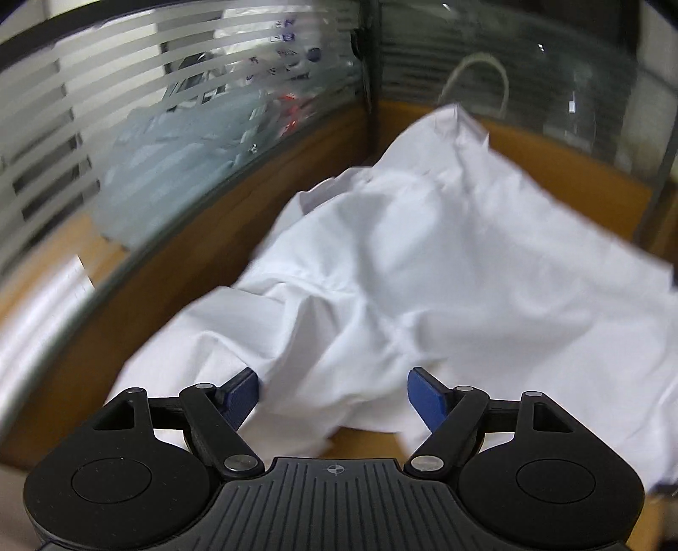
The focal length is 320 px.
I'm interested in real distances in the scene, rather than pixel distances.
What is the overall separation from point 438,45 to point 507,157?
0.238 m

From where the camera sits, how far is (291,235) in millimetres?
266

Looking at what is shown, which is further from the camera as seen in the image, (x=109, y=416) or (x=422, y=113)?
(x=422, y=113)

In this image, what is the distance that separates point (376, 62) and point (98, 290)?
552 millimetres

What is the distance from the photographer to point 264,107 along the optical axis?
12.40 inches

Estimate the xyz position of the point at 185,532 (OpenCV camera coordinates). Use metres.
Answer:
(-0.028, 0.042, 0.040)

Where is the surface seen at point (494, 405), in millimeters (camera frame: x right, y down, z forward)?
(45, 33, 84)

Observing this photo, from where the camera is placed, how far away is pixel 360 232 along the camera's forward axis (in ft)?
0.963

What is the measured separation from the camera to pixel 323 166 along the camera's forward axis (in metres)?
0.451

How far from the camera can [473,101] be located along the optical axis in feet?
1.477

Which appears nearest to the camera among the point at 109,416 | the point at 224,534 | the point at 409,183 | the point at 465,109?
the point at 224,534

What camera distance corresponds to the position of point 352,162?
532mm

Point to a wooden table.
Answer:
(368,443)

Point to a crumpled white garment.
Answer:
(445, 263)

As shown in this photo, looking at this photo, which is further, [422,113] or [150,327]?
[422,113]

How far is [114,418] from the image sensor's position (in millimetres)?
71

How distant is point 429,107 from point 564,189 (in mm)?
298

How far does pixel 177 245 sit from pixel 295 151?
0.674 feet

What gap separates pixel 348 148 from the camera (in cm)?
50.5
